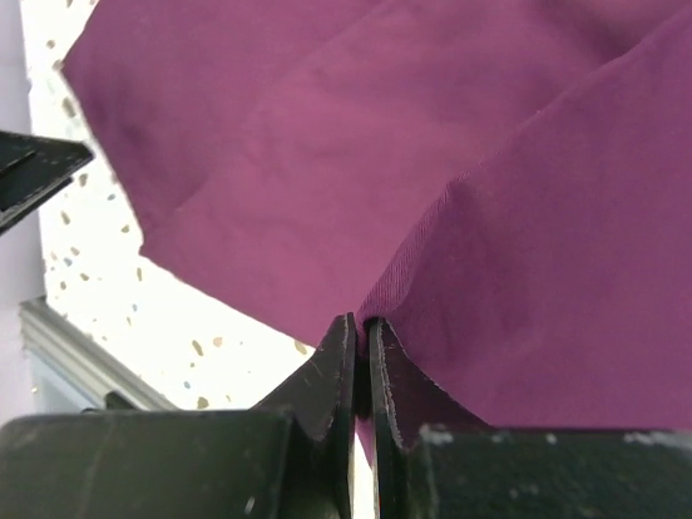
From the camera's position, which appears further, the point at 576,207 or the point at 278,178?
the point at 278,178

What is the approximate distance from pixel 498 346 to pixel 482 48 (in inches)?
5.80

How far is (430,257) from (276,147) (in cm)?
16.1

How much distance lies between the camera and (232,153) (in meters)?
0.334

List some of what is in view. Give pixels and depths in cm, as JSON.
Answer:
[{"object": "cloth", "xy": [335, 124], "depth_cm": 27.3}]

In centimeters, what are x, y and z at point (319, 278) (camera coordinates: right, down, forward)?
(-1.7, 1.2, 31.2)

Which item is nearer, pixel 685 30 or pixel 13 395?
pixel 685 30

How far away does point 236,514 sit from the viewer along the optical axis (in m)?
0.030

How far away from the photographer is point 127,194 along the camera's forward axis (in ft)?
1.550

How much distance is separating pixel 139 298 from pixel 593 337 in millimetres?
447

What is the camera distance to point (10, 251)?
62.6cm

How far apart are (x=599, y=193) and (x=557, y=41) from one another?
8.4cm

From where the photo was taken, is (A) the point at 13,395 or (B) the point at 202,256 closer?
(B) the point at 202,256

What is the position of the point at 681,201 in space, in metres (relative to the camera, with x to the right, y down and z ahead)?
(0.137, -0.024, 0.194)

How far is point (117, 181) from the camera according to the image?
0.481 m

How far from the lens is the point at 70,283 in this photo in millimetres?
592

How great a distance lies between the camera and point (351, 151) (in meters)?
0.272

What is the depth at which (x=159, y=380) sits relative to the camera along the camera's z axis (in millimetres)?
547
